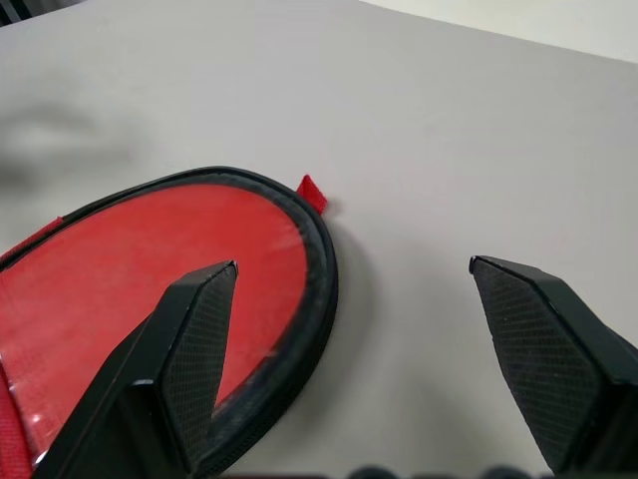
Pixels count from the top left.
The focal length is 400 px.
The camera's distance to the point at (383, 212) comes out to 9 in.
Looking through the camera, the point at (532, 305) is about 3 in away.
The point at (79, 364) sits 7 in from the camera.
The camera is separated from the point at (31, 399) by 6 in.
The z-distance from the camera to the point at (30, 394) is 6 in.
Between the point at (231, 447) and the point at (39, 319), the one that comes first in depth is the point at (231, 447).
A straight line from the point at (383, 212) to the point at (231, 447) would be 6 in long.
Taking depth into account, the point at (532, 305) and the point at (39, 319) are 8 in apart.
